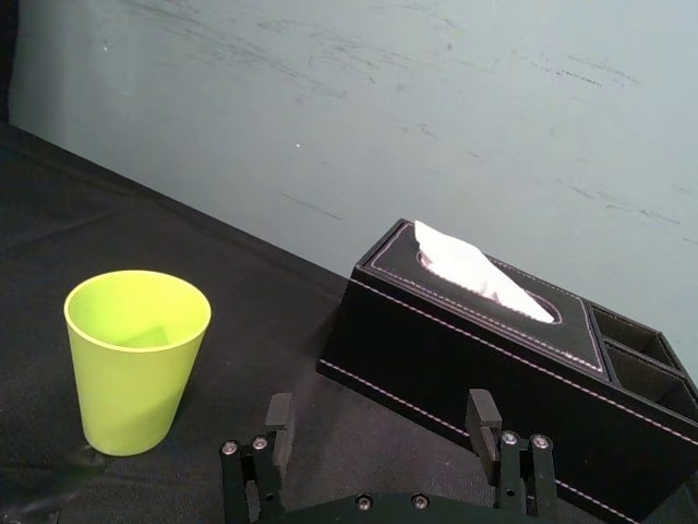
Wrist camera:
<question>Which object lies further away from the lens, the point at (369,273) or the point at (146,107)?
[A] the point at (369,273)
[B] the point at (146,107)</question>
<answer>[B] the point at (146,107)</answer>
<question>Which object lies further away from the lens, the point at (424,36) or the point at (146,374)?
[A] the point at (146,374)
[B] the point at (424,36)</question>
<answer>[B] the point at (424,36)</answer>
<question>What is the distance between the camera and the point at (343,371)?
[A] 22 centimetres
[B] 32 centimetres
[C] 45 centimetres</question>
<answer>[B] 32 centimetres</answer>
